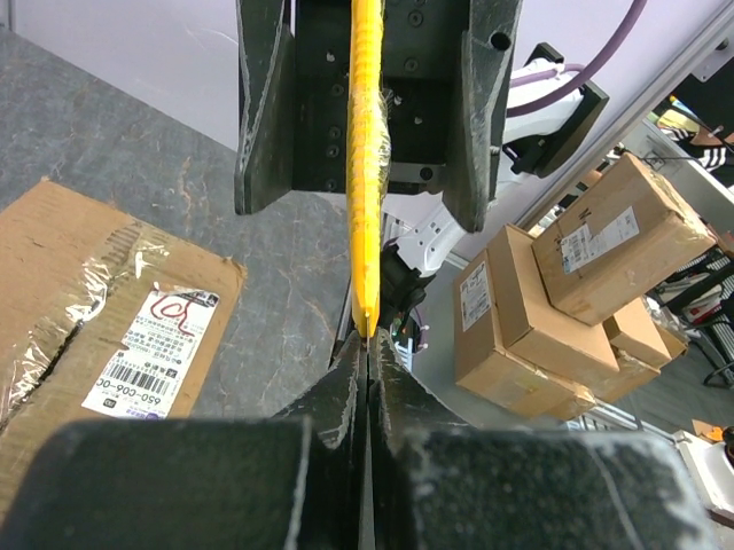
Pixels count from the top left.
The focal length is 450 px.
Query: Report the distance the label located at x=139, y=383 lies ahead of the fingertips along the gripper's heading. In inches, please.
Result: 2.4in
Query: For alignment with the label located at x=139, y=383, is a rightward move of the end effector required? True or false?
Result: False
